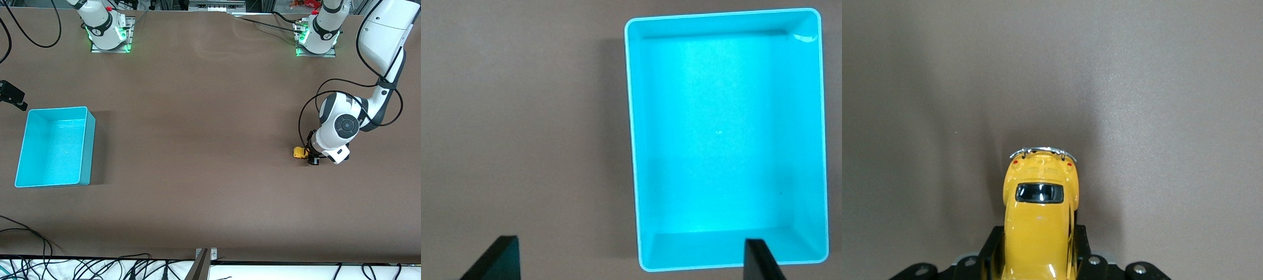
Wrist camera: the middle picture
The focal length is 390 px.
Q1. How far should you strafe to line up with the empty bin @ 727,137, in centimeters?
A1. It's 11 cm to the right.

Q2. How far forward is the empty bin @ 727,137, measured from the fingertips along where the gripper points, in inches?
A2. About 16 in.

